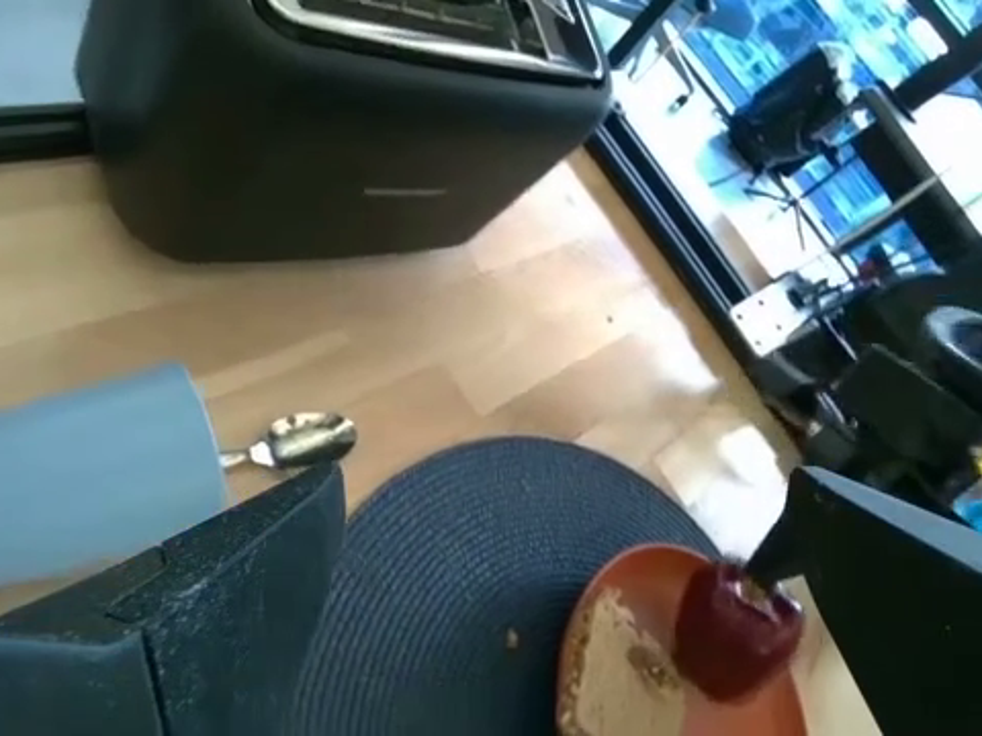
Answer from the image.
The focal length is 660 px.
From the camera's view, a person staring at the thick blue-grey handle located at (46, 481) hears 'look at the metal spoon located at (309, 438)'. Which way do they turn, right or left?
right
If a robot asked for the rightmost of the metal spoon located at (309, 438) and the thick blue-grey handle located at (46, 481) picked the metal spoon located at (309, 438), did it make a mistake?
no
